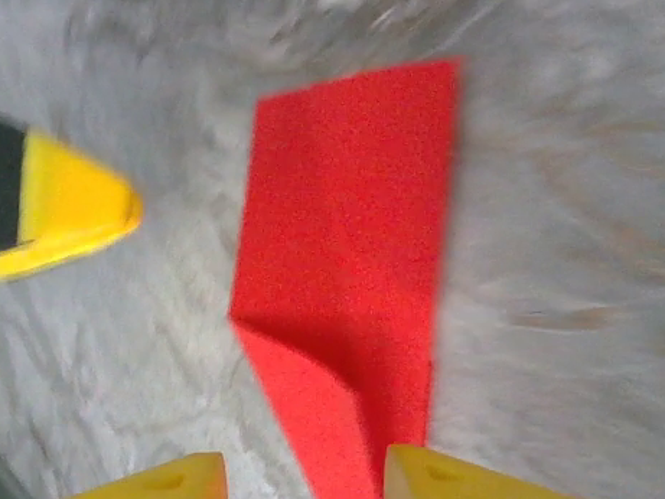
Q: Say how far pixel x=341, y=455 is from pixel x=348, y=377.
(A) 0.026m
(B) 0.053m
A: (A)
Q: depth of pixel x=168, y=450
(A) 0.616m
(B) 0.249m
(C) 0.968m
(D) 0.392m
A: (B)
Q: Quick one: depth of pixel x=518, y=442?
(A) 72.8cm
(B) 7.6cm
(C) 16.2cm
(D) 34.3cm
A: (C)
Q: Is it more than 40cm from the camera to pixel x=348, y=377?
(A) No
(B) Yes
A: (A)
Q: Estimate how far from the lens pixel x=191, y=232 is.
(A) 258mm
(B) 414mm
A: (A)
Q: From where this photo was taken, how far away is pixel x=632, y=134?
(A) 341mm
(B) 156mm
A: (B)
